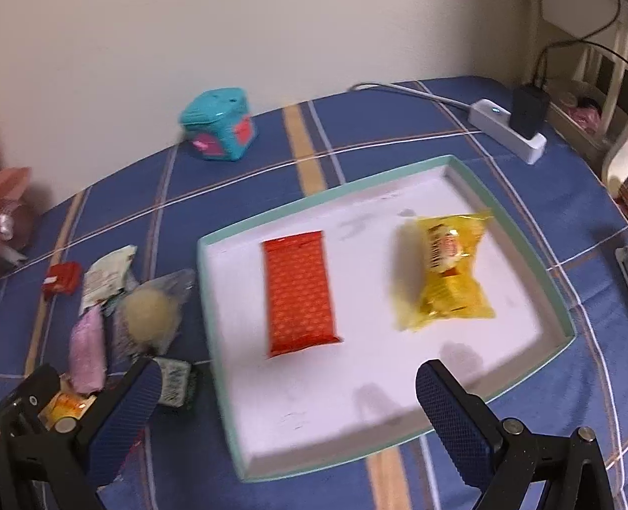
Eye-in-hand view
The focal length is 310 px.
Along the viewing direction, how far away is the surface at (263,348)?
Around 25.3 cm.

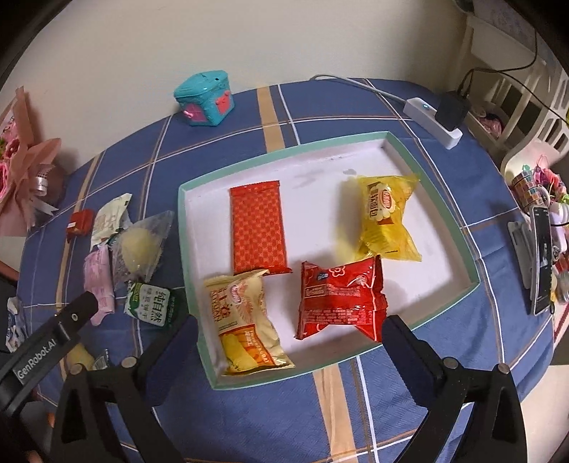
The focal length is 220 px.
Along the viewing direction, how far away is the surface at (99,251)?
Around 22.4 cm.

